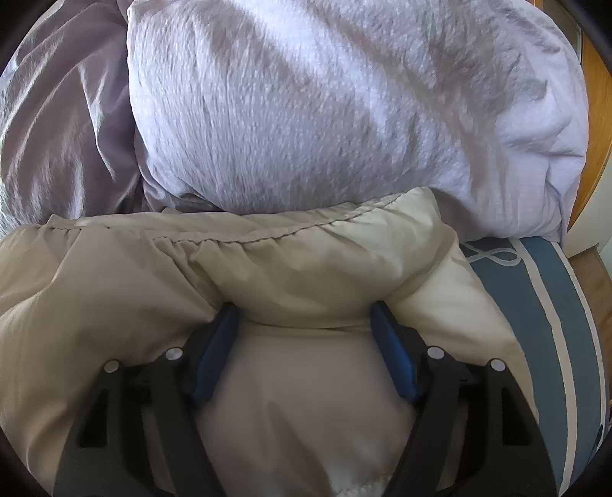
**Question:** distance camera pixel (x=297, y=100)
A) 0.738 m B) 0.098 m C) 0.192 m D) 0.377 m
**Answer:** B) 0.098 m

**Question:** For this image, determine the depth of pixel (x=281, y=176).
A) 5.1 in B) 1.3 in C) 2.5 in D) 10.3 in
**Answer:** A) 5.1 in

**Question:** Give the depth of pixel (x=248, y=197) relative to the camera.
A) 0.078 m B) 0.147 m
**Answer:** B) 0.147 m

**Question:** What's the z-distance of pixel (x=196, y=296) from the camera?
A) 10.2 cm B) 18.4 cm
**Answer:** A) 10.2 cm

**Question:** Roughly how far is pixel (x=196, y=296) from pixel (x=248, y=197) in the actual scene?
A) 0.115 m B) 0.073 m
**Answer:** B) 0.073 m

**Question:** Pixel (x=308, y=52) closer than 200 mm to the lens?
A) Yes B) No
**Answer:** A) Yes

